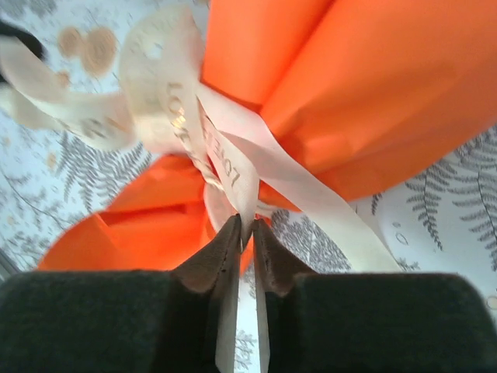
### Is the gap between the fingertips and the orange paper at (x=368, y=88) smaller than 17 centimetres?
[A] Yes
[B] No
[A]

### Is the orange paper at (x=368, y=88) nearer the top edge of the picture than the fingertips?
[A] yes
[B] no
[A]

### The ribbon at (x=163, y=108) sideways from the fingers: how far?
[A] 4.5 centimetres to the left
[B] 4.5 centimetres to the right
[A]

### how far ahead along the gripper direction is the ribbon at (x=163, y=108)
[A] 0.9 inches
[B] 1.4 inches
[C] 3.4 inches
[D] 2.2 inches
[D]

